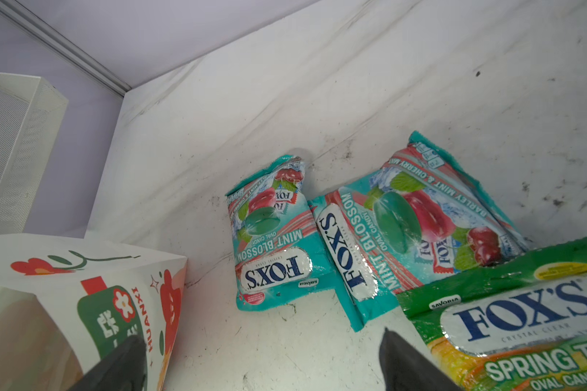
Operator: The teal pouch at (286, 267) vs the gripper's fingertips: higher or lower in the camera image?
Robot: Higher.
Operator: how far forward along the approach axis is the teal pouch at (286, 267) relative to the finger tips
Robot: 0.150m.
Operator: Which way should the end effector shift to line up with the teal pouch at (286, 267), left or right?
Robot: Right.
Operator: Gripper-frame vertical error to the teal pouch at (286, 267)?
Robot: Down: 0.092m.
